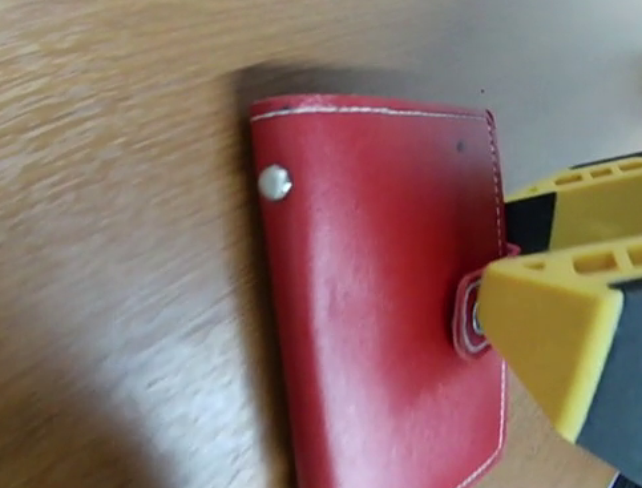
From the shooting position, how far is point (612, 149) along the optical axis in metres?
0.26

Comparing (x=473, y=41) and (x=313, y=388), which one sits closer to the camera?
(x=313, y=388)

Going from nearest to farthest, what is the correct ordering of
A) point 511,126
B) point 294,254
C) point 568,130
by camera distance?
point 294,254
point 511,126
point 568,130

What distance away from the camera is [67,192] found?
87 mm

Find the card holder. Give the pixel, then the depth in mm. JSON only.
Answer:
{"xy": [375, 302], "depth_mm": 115}

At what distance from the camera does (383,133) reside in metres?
0.12

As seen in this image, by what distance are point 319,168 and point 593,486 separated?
0.843 feet

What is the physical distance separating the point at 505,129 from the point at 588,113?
0.09 m

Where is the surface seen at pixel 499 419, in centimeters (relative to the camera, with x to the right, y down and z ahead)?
(5.2, 4.9, 15.0)

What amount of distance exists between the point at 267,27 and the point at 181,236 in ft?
0.16

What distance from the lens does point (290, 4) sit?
0.12 m

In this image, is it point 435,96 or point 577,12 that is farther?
point 577,12

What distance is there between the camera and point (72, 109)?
8.7cm

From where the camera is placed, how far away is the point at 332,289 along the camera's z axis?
0.11m

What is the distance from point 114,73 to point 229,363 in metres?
0.06

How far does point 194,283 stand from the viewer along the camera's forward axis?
0.340 feet

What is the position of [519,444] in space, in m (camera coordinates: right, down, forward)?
(0.076, 0.073, 0.191)

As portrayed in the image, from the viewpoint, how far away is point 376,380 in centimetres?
11.7
